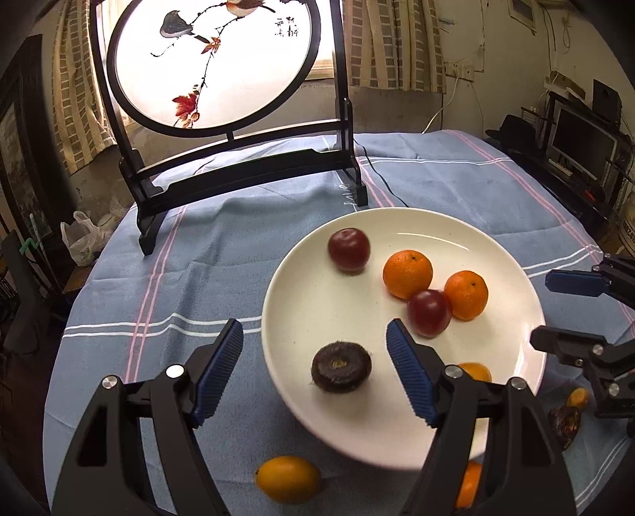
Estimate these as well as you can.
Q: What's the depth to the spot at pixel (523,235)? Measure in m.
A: Approximately 0.263 meters.
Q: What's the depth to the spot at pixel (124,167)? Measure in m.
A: Approximately 0.263 meters.
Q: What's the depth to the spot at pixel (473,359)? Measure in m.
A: Approximately 0.161 meters.
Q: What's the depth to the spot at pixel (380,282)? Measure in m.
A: Approximately 0.230 meters.
